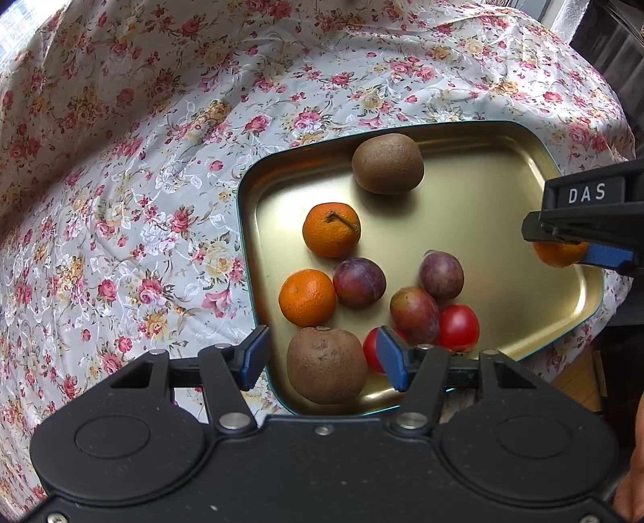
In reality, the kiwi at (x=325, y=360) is five centimetres wide.
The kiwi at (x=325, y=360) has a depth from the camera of seventeen centimetres.
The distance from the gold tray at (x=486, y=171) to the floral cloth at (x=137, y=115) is forty-one centimetres.
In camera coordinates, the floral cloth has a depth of twenty-nine centimetres.
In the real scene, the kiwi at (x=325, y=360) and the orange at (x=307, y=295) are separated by five centimetres, point to point.
